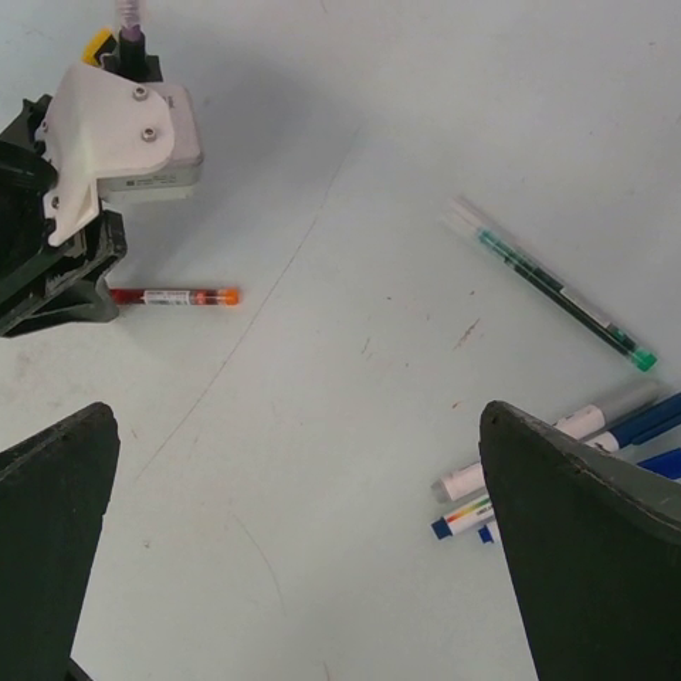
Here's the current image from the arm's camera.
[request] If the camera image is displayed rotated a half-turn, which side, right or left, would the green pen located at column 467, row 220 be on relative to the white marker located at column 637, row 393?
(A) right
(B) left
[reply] A
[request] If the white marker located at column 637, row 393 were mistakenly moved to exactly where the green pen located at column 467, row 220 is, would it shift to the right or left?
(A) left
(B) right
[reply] A
